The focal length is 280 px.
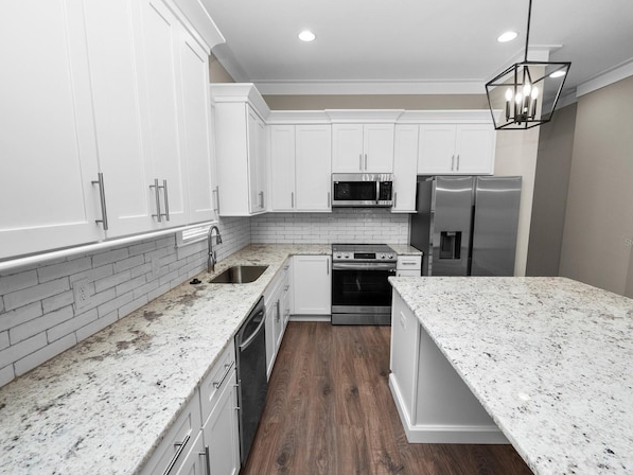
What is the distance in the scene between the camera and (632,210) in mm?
2984

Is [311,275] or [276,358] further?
[311,275]

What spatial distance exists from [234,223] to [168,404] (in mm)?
2562

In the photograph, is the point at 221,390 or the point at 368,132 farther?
the point at 368,132

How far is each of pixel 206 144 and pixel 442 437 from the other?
2.49 m

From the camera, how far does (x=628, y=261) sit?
3029mm

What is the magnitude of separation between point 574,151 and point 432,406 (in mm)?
4164

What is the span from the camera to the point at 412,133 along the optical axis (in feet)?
11.2

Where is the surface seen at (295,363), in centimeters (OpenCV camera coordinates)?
(-19, 119, 262)

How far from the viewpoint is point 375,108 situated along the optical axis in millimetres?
3669

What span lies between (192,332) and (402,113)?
3249mm

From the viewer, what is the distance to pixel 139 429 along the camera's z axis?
2.48 ft

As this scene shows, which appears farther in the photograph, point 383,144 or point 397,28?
point 383,144

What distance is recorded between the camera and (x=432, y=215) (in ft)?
10.0

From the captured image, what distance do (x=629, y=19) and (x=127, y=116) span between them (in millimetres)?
3800

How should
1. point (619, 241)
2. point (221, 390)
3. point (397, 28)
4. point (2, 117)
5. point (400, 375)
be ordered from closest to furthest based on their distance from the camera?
1. point (2, 117)
2. point (221, 390)
3. point (400, 375)
4. point (397, 28)
5. point (619, 241)

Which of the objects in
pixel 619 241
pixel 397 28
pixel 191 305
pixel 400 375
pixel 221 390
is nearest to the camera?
pixel 221 390

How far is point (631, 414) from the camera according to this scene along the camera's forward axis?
74 cm

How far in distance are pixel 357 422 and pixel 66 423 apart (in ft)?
5.56

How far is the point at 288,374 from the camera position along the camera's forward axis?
2449 millimetres

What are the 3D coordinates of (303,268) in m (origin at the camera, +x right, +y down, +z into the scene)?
(-0.15, 0.39, 3.40)

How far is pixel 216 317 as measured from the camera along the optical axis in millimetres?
1474

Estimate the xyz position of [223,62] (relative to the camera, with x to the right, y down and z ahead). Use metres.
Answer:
(-0.96, -1.82, 2.96)
